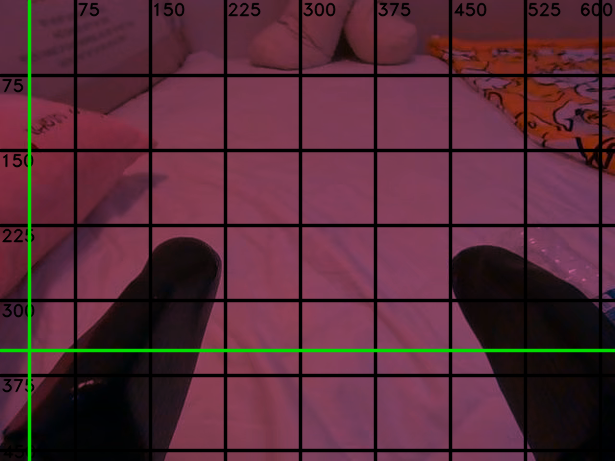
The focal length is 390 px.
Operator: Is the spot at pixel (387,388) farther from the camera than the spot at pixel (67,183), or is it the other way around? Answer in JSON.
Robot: {"answer": "spot at pixel (67,183)"}
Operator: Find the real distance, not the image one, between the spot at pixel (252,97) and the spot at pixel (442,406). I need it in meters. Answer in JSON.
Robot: {"answer_m": 0.745}
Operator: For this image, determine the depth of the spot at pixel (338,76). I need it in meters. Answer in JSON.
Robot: {"answer_m": 0.976}
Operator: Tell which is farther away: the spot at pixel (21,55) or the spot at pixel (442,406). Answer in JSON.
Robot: {"answer": "spot at pixel (21,55)"}
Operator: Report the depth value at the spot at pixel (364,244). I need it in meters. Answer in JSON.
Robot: {"answer_m": 0.427}
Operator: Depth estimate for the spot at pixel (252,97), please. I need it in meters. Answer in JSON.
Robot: {"answer_m": 0.857}
